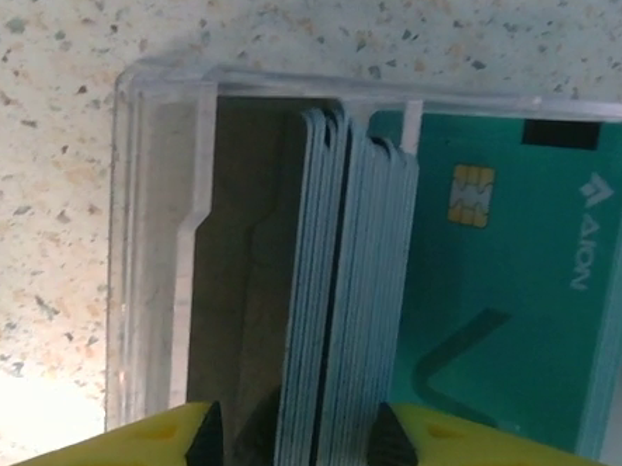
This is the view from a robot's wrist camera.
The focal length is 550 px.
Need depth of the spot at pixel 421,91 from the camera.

It's roughly 14.2 centimetres from the lens.

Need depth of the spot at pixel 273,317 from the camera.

It's roughly 8.5 centimetres from the lens.

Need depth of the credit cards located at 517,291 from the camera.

It's roughly 9.3 centimetres from the lens.

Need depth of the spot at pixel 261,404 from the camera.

It's roughly 8.8 centimetres from the lens.

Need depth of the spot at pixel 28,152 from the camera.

It's roughly 12.3 centimetres from the lens.

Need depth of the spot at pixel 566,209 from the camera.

It's roughly 8.7 centimetres from the lens.

